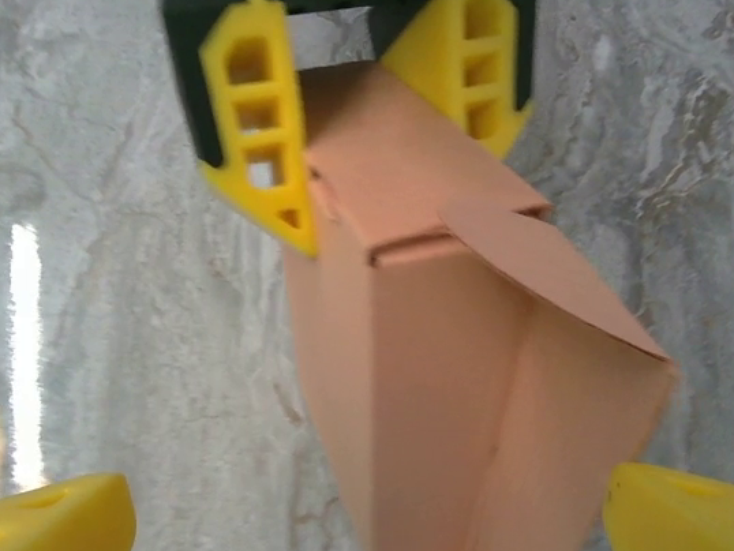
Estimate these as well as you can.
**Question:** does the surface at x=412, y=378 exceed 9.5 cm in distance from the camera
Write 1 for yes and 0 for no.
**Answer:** 1

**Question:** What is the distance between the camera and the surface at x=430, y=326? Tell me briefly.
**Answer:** It's 11.1 cm away.

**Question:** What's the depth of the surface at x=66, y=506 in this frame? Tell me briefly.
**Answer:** Somewhere near 7.6 cm.

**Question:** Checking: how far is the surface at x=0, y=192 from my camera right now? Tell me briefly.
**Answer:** Somewhere near 27.4 cm.

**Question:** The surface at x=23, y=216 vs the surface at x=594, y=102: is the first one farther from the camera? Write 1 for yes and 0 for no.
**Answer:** 0

